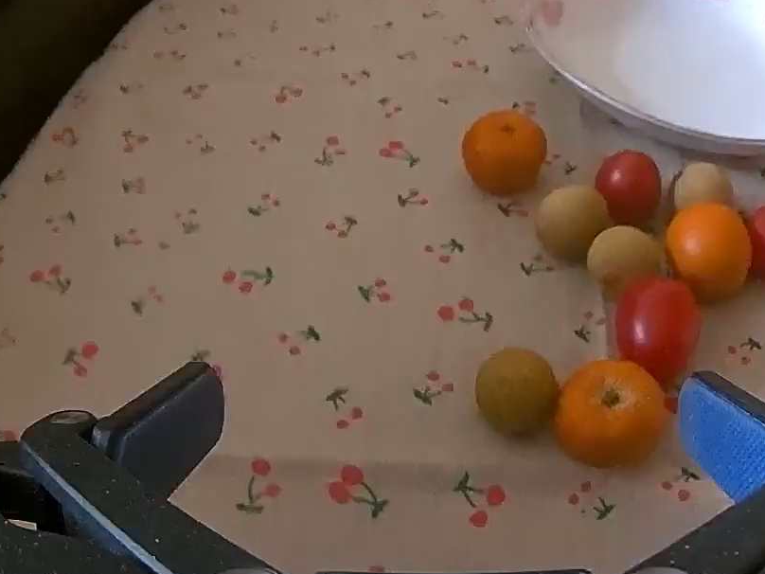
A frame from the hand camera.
If you faced the camera, which of your ears, left or right, would be farther from the plate at x=697, y=53? Answer: right
Rotate the picture 90 degrees clockwise: which edge, bottom or top, is the pale tan fruit at x=624, y=254 now closer to? Answer: bottom
